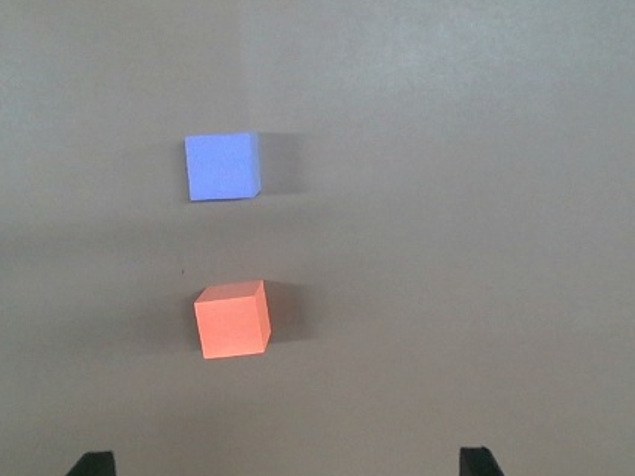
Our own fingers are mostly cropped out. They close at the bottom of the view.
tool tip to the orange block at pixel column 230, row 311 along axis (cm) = 40.7
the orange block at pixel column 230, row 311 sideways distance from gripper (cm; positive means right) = -8.0
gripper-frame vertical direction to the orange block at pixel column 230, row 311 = down
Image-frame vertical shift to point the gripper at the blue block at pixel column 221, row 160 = up
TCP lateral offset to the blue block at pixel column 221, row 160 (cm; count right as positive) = -8.4
